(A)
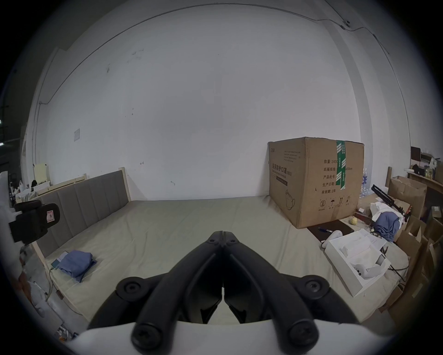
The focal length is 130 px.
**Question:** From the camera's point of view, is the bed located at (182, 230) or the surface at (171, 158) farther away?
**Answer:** The surface at (171, 158)

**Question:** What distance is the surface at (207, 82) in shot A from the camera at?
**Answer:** ~40.6 inches

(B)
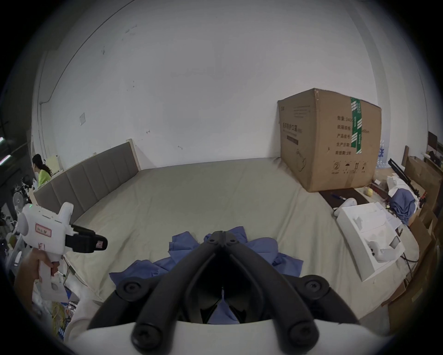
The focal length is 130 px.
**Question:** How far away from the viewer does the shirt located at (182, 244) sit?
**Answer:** ~14.6 inches

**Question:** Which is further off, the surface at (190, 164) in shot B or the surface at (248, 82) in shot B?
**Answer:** The surface at (190, 164) in shot B

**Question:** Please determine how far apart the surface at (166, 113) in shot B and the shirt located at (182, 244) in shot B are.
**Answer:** ~45.3 inches

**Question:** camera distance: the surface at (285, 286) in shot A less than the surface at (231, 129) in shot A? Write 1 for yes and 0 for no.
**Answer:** 1

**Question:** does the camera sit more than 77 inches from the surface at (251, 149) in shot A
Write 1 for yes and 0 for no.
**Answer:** 0

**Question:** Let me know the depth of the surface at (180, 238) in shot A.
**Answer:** ~25.0 inches

